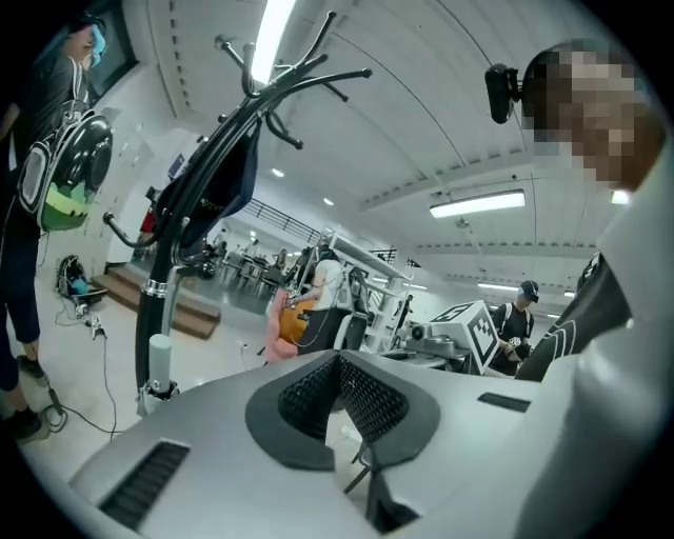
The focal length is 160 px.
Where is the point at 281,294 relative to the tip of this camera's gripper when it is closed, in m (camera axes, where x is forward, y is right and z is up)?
(1.766, -0.663, -0.227)

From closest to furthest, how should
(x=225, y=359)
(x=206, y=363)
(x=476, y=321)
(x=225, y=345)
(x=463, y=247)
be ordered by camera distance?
1. (x=476, y=321)
2. (x=206, y=363)
3. (x=225, y=359)
4. (x=225, y=345)
5. (x=463, y=247)

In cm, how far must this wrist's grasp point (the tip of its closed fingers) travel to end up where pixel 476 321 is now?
15.3

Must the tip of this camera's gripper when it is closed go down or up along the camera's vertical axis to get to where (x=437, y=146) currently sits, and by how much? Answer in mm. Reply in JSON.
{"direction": "up", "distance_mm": 1411}

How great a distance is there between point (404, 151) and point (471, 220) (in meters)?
1.588

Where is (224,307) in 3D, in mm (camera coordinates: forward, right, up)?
(2493, -1986, -659)

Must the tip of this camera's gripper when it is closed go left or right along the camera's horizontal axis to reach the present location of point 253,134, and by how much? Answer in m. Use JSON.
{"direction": "left", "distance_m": 0.173}

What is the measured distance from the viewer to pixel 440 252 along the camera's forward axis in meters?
3.219

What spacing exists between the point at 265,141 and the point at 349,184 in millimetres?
1544

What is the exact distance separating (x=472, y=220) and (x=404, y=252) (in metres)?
1.774

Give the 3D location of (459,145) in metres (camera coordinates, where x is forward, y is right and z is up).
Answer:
(1.141, 1.290, 1.308)

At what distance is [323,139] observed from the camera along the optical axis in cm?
179.5

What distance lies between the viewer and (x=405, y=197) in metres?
2.076

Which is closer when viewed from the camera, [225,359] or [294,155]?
[225,359]

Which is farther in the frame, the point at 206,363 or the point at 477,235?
the point at 477,235

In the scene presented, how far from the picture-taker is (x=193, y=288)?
2.196 m

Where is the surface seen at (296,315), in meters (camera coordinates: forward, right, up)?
(1.702, -0.431, -0.488)

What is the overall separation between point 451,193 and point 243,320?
3.702 m

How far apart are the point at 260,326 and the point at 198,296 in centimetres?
116.3

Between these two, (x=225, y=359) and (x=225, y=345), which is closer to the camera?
(x=225, y=359)

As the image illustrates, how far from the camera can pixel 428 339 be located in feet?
0.565

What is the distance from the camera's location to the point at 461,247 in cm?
282.7

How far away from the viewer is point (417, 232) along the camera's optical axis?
312.0cm

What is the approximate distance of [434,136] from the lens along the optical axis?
1.194 m

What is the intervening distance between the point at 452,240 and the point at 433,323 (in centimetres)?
355.0

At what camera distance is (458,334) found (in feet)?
0.467

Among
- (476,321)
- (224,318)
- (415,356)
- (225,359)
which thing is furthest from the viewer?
(224,318)
